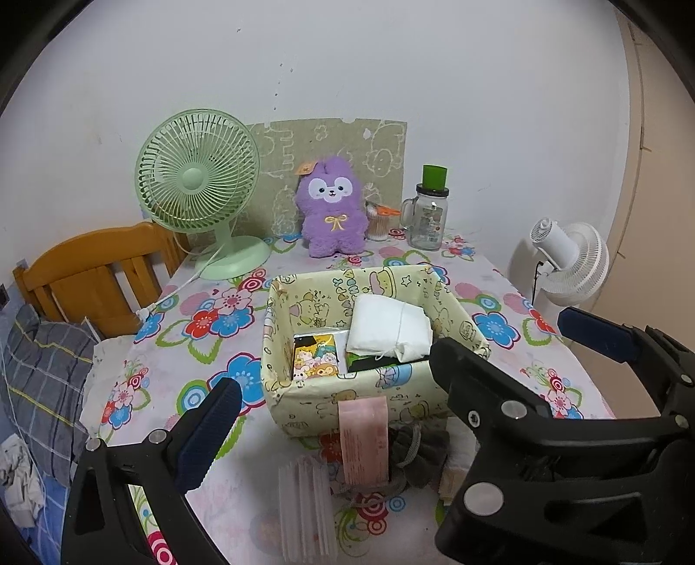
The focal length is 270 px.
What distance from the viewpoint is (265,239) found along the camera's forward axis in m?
0.61

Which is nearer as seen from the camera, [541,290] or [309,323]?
[309,323]

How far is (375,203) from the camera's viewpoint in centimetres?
62.7

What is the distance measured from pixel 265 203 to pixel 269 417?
1.628ft

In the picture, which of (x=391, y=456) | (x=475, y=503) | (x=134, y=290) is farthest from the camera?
(x=134, y=290)

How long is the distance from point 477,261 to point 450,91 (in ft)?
1.42

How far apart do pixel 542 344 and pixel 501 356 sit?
9.4 cm

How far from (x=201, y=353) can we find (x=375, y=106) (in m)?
0.60

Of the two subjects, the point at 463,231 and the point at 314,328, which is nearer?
the point at 314,328

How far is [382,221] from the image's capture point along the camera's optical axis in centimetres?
57.8

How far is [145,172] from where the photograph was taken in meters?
0.29

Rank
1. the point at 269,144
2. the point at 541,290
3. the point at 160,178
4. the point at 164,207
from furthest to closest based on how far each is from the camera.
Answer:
the point at 541,290
the point at 269,144
the point at 164,207
the point at 160,178

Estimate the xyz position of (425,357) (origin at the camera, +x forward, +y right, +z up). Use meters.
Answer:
(0.268, 0.079, -0.056)

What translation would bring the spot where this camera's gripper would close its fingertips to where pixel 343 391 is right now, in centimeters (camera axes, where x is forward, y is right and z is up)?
(5.9, -0.5, -2.9)

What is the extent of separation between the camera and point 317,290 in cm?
30.9

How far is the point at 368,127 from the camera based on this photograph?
510 mm

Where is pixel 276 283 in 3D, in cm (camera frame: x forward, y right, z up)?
(29.0, -8.3, 2.3)

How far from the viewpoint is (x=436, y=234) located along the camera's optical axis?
1.783ft

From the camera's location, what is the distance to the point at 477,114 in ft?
1.65

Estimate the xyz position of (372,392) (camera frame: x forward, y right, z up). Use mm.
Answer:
(199, 17, -68)

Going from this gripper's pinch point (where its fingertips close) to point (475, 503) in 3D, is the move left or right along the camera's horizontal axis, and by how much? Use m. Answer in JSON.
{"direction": "right", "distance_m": 0.024}

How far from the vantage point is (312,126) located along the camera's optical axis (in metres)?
0.49

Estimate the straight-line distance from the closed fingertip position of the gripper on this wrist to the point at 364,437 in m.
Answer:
0.10

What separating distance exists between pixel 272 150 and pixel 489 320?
0.55 metres

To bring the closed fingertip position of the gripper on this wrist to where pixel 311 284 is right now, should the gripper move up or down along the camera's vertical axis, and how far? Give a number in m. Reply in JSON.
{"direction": "up", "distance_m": 0.058}

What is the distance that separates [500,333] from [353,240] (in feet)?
1.08

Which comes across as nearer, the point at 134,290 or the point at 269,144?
the point at 269,144
